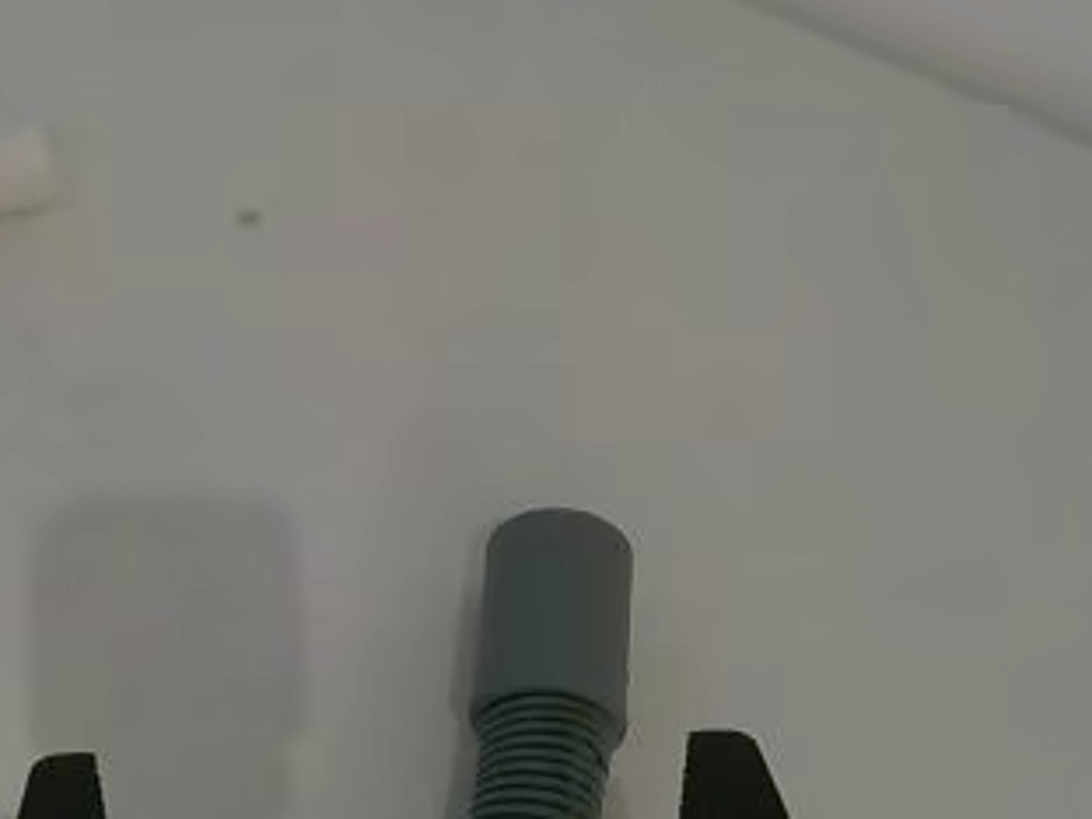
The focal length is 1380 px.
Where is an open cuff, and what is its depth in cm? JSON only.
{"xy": [554, 586], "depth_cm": 24.2}
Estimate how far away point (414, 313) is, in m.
0.301
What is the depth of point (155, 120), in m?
0.330
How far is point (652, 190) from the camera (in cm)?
33.2
